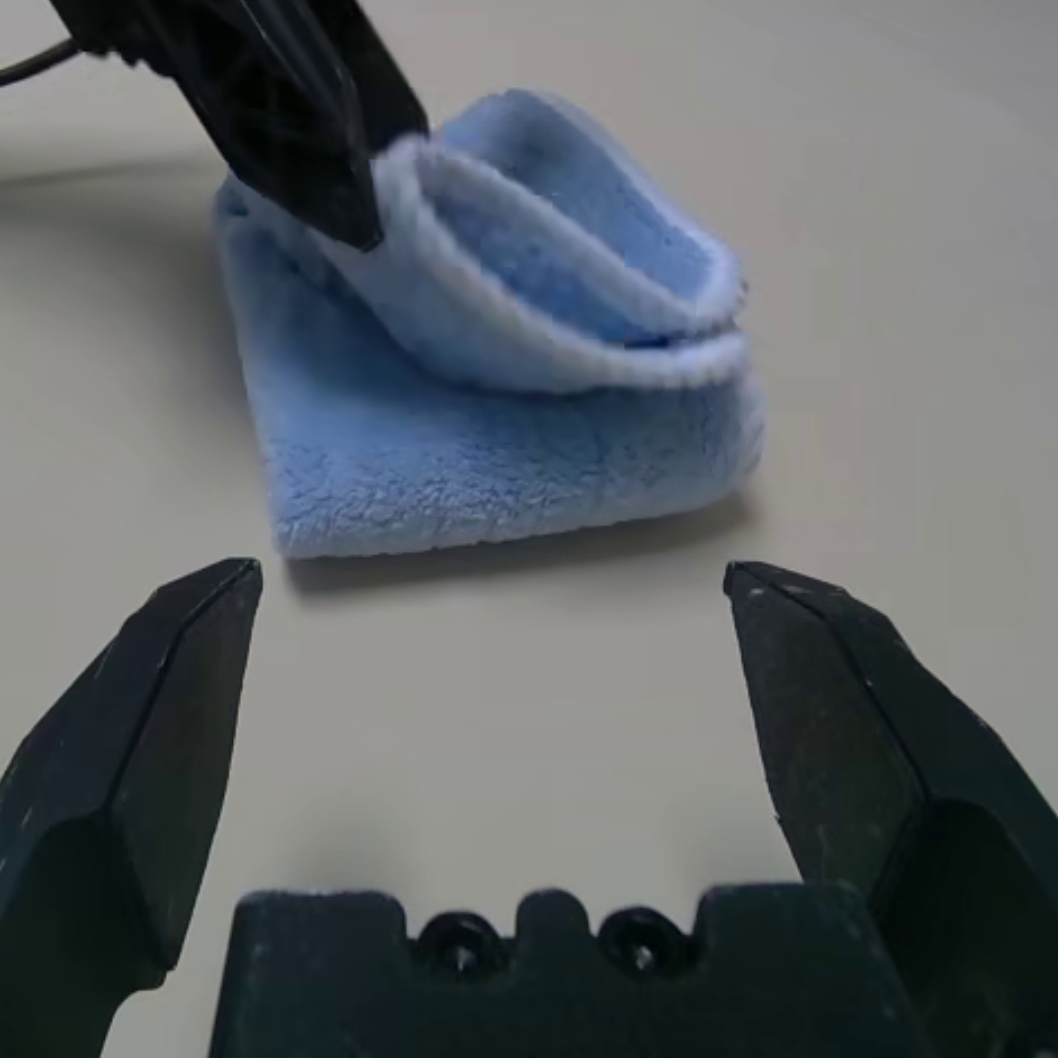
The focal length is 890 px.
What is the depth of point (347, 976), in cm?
6.0
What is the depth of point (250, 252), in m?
0.26
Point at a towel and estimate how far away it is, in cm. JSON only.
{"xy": [526, 367], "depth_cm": 22.6}
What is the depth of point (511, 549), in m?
0.23
